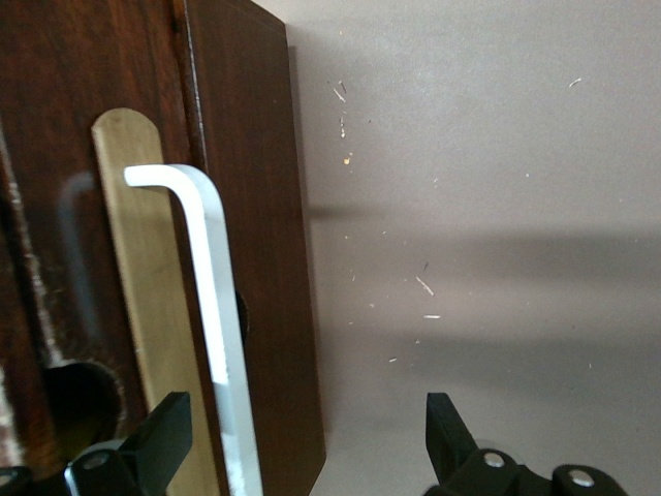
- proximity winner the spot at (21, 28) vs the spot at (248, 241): The spot at (21, 28).
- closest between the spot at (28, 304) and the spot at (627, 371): The spot at (28, 304).
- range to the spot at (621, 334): 24.5 cm.
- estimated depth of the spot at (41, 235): 11.7 cm.
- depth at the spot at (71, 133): 12.5 cm.
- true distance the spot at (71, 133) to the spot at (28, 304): 5.4 cm.
